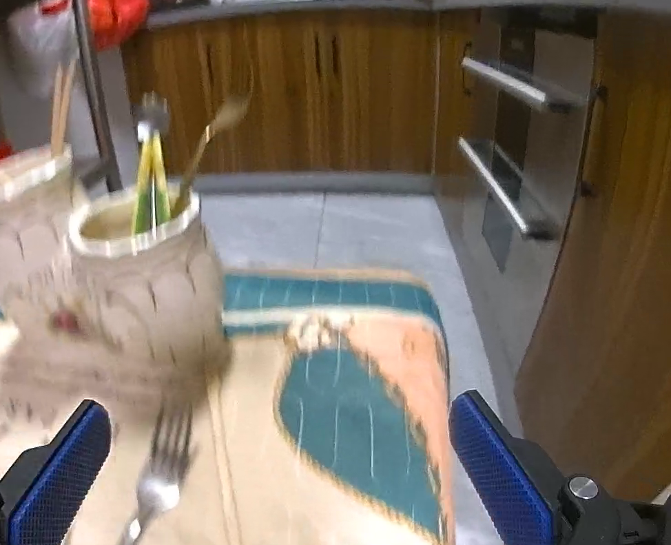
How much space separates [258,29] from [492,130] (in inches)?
37.02

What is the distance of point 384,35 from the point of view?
1.33 m

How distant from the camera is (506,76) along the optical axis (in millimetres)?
685

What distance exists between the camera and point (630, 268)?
38.9 cm

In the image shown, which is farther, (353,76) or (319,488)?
(353,76)

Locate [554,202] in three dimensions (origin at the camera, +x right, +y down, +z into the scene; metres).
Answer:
(0.343, -0.109, 0.591)

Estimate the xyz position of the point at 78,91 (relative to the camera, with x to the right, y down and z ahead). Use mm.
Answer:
(-820, -607, 1110)

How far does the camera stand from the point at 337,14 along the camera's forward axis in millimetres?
1295

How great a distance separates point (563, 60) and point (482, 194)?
509 mm

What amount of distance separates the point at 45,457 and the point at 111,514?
13.4 centimetres

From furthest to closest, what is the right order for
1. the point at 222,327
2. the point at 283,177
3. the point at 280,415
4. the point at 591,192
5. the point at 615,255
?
the point at 283,177 > the point at 591,192 > the point at 615,255 > the point at 222,327 > the point at 280,415

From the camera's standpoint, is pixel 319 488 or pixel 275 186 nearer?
pixel 319 488

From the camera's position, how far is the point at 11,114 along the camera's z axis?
822 mm

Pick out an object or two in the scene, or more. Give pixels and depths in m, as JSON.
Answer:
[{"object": "printed tablecloth", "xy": [351, 490], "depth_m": 0.187}]

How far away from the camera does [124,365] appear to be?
245 mm

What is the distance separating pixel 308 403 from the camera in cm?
23.3

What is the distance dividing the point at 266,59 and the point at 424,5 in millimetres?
604

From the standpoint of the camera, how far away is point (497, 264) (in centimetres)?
88.2
